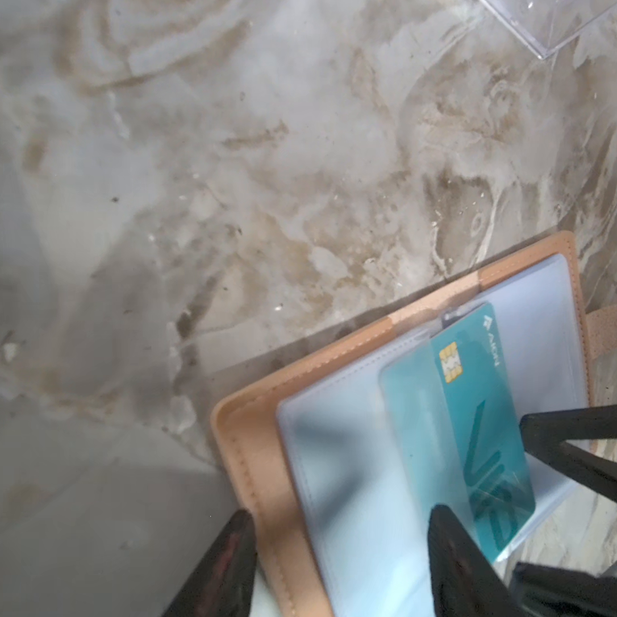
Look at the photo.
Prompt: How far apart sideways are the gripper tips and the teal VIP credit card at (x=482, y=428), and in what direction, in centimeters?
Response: 5.1 cm right.

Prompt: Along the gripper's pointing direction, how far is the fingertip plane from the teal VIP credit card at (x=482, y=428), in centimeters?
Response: 4.3 cm.

